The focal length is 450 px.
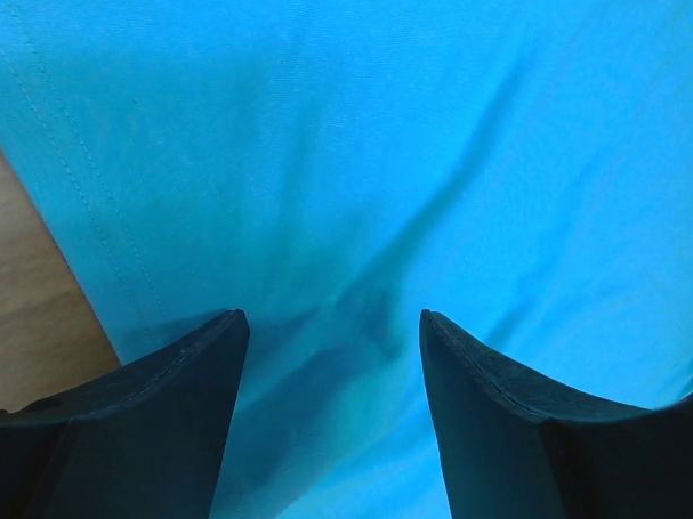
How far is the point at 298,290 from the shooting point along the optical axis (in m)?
0.16

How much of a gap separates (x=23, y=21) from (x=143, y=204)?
5.0cm

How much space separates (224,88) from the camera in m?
0.14

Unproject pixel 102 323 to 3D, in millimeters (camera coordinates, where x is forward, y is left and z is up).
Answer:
(130, 72, -19)

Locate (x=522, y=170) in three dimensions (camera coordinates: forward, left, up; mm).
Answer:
(209, -82, 42)

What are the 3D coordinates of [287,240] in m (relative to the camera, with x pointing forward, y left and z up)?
(0.155, 0.021, 0.007)

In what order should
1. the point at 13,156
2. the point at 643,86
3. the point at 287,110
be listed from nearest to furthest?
the point at 13,156 < the point at 287,110 < the point at 643,86

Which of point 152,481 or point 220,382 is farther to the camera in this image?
point 220,382

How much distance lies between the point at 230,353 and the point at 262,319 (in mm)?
24

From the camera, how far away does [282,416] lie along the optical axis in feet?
0.55

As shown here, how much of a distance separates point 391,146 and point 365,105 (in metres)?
0.02

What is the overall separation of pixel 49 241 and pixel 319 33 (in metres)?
0.10

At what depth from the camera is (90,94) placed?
11.8cm

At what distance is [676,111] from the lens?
10.63 inches

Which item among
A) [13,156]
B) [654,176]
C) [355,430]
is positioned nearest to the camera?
[13,156]

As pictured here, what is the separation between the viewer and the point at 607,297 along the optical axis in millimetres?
271

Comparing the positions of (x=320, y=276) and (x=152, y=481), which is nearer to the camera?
(x=152, y=481)

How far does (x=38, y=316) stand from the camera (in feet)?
0.40

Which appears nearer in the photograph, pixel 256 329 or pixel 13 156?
pixel 13 156

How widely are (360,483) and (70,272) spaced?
147 millimetres

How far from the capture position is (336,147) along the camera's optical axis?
0.16m

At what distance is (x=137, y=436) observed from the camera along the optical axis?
75 millimetres

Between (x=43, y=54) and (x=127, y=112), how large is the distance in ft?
0.07
